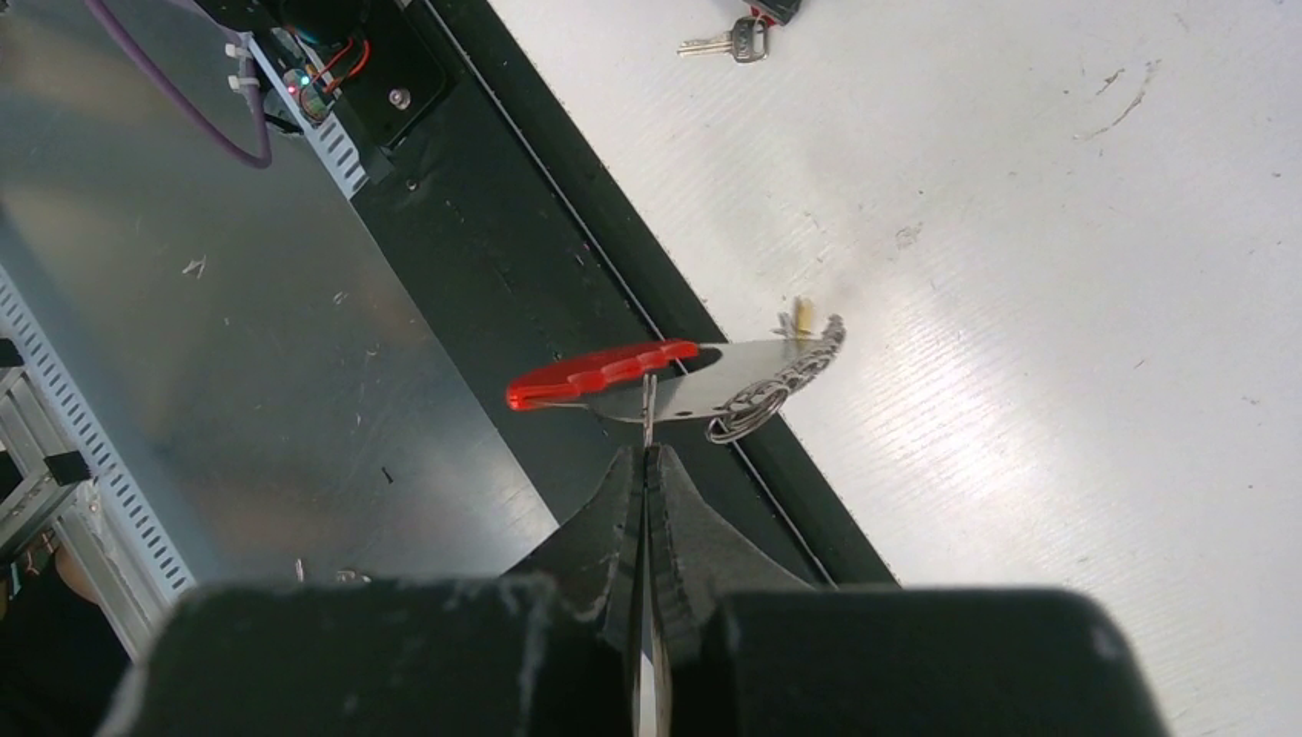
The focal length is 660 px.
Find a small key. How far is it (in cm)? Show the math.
Position in the image: (743, 42)
Edges: (694, 39), (766, 39)
Size in the image = 766 − 694 = 72 px
True size ≈ 4.2 cm
Depth = focal length × true size / size in the image = 660 × 4.2 / 72 = 38.5 cm
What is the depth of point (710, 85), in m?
0.384
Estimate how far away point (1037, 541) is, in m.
0.357
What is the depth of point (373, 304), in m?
0.472
